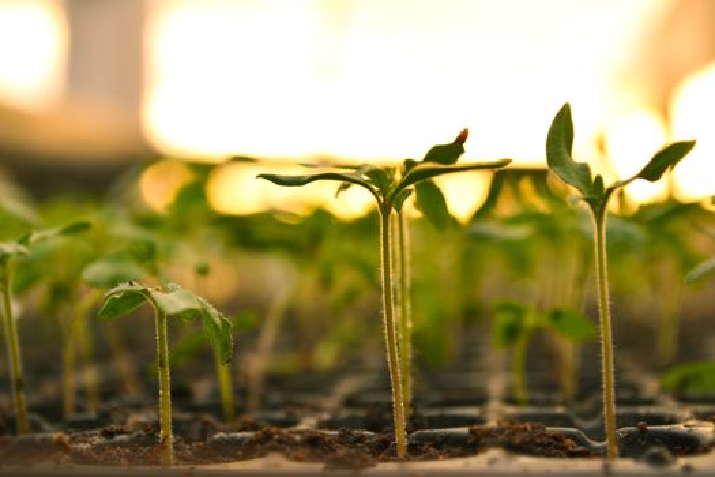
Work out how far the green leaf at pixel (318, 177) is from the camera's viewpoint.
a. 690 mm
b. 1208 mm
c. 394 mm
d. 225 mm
d. 225 mm
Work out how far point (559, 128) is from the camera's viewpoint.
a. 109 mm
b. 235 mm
b. 235 mm
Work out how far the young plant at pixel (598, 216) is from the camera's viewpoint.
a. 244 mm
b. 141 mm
a. 244 mm
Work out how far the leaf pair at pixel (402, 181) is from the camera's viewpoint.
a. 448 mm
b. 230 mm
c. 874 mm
b. 230 mm
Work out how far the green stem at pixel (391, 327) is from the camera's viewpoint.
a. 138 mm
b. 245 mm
b. 245 mm
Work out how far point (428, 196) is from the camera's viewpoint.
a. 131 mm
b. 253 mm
b. 253 mm
